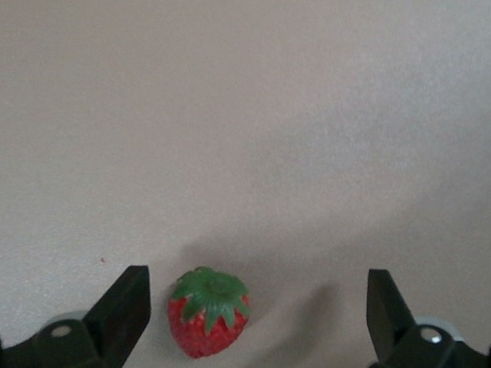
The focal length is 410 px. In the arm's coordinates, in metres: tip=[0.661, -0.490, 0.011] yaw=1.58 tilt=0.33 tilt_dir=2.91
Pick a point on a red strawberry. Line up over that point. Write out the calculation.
Red strawberry: pixel (209, 299)
Where the gripper would land: (258, 291)
Error right in the image ≈ -0.019 m
Error up in the image ≈ 0.000 m
Image right, in the arm's axes = (cos(yaw), sin(yaw)) = (cos(1.58), sin(1.58)) = (-0.009, 1.000)
Image up, in the arm's axes = (-sin(yaw), cos(yaw)) = (-1.000, -0.009)
Move = error right · image right + error up · image up = -0.019 · (-0.009, 1.000) + 0.000 · (-1.000, -0.009) = (0.000, -0.019) m
Target = tip + move = (0.661, -0.490) + (0.000, -0.019) = (0.661, -0.509) m
Length of the move = √(0.000² + (-0.019)²) = 0.019 m
Lined up before the move (within 0.02 m)? 0.019 < 0.02, so yes
